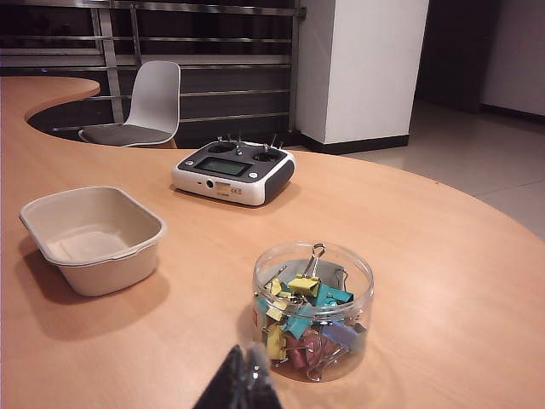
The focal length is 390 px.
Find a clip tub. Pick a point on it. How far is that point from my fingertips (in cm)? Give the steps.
Where the fingertips would meet: at (241, 354), depth ≈ 9.6 cm
Clip tub: at (313, 310), depth ≈ 27.7 cm
Forward = object depth − fingertip depth = 27.7 − 9.6 = 18.1 cm
Right of the fingertips ≈ 3.5 cm
Down from the fingertips ≈ 3.9 cm
Distance = √(forward² + right² + down²) = √(18.1² + 3.5² + 3.9²) = 18.8 cm
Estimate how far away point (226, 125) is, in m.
3.519
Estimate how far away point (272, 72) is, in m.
3.523
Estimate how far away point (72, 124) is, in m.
2.988
